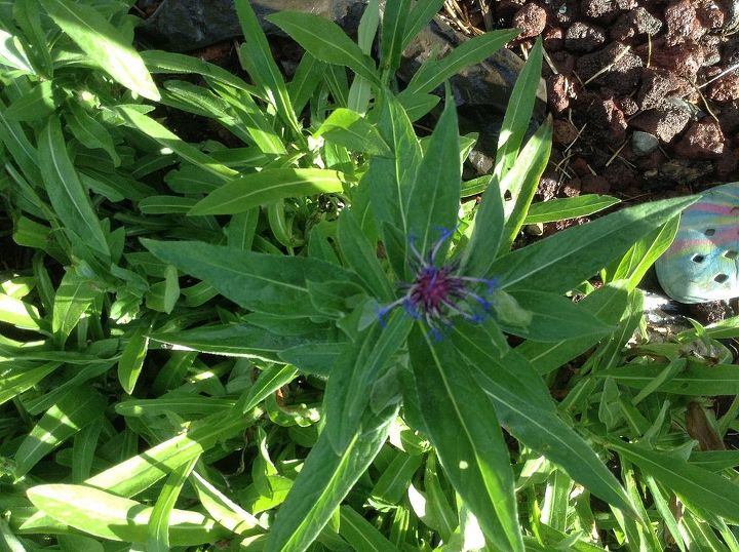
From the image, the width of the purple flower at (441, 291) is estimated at 5.4 centimetres.
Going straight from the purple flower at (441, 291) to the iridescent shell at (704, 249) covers 52.5 centimetres.
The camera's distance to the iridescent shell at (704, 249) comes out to 93.4 centimetres.
